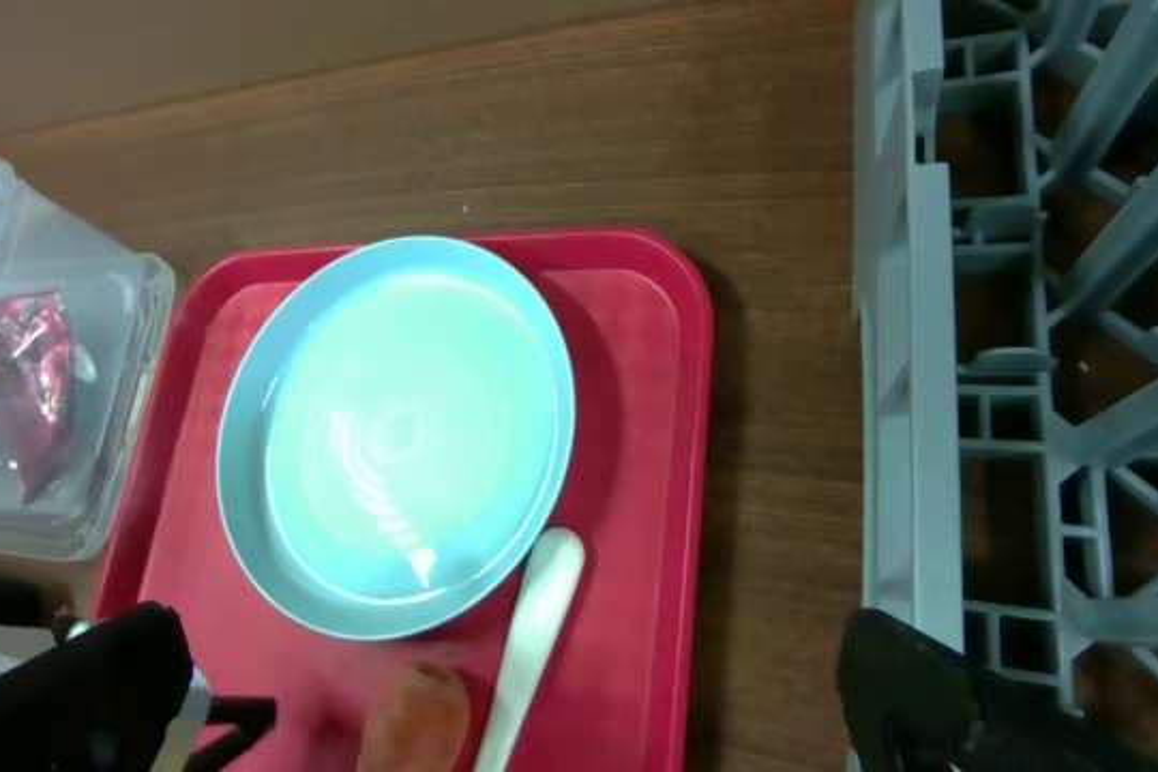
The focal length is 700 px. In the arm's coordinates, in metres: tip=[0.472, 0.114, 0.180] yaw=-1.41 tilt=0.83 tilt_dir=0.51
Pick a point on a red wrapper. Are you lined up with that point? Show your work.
Red wrapper: pixel (22, 387)
Going straight down, the gripper lands at: (677, 631)
Gap right in the picture ≈ -0.372 m
Gap up in the picture ≈ 0.132 m
Picture right, in the arm's axes = (cos(yaw), sin(yaw)) = (cos(-1.41), sin(-1.41)) = (0.160, -0.987)
Picture up, in the arm's axes = (-sin(yaw), cos(yaw)) = (0.987, 0.160)
Move = gap right * picture right + gap up * picture up = -0.372 * (0.160, -0.987) + 0.132 * (0.987, 0.160) = (0.071, 0.388) m
Target = tip + move = (0.472, 0.114) + (0.071, 0.388) = (0.543, 0.502) m
Length of the move = sqrt(0.071^2 + 0.388^2) = 0.394 m
Lined up (within 0.02 m)? 0.394 >= 0.02, so no
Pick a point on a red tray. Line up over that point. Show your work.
Red tray: pixel (616, 279)
Going straight down, the gripper lands at: (677, 631)
Gap right in the picture ≈ -0.018 m
Gap up in the picture ≈ 0.148 m
Picture right, in the arm's axes = (cos(yaw), sin(yaw)) = (cos(-1.41), sin(-1.41)) = (0.160, -0.987)
Picture up, in the arm's axes = (-sin(yaw), cos(yaw)) = (0.987, 0.160)
Move = gap right * picture right + gap up * picture up = -0.018 * (0.160, -0.987) + 0.148 * (0.987, 0.160) = (0.143, 0.041) m
Target = tip + move = (0.472, 0.114) + (0.143, 0.041) = (0.615, 0.155) m
Length of the move = sqrt(0.143^2 + 0.041^2) = 0.149 m
Lined up already (within 0.02 m)? 0.149 >= 0.02, so no
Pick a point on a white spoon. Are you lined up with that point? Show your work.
White spoon: pixel (560, 554)
Going straight down, the gripper lands at: (677, 631)
Gap right in the picture ≈ -0.044 m
Gap up in the picture ≈ 0.029 m
Picture right, in the arm's axes = (cos(yaw), sin(yaw)) = (cos(-1.41), sin(-1.41)) = (0.160, -0.987)
Picture up, in the arm's axes = (-sin(yaw), cos(yaw)) = (0.987, 0.160)
Move = gap right * picture right + gap up * picture up = -0.044 * (0.160, -0.987) + 0.029 * (0.987, 0.160) = (0.022, 0.048) m
Target = tip + move = (0.472, 0.114) + (0.022, 0.048) = (0.494, 0.162) m
Length of the move = sqrt(0.022^2 + 0.048^2) = 0.053 m
Lined up (within 0.02 m)? 0.053 >= 0.02, so no
